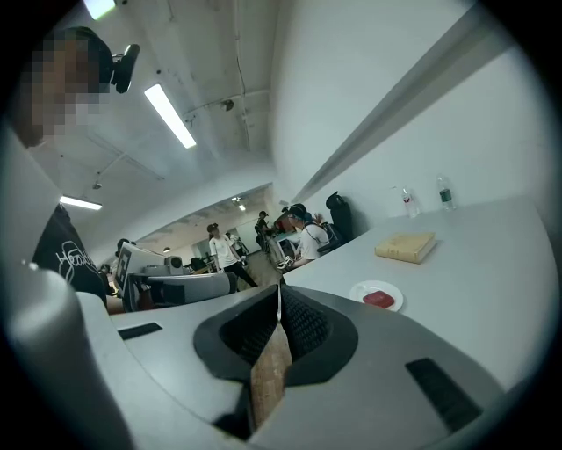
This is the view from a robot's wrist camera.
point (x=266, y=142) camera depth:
284.5 cm
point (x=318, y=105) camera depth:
94.2 cm
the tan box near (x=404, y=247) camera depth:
37.6 cm
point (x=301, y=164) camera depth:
177.6 cm
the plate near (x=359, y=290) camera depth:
35.3 cm
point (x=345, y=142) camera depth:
94.0 cm
